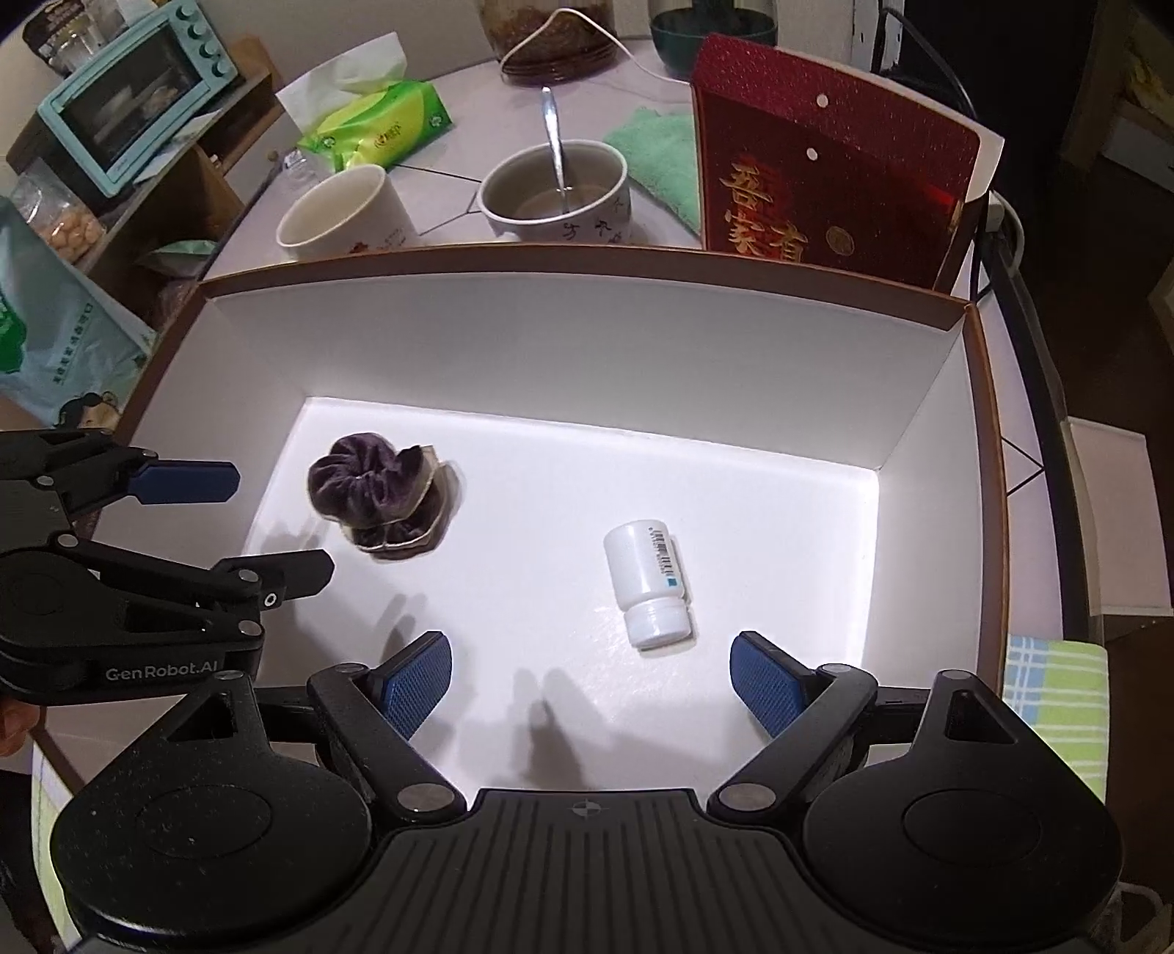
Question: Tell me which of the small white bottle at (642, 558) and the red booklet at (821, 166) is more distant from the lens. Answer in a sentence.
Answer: That's the small white bottle.

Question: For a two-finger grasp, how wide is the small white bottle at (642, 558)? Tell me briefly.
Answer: Something like 0.027 m.

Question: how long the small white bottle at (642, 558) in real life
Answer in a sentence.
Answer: I make the small white bottle at (642, 558) about 0.050 m.

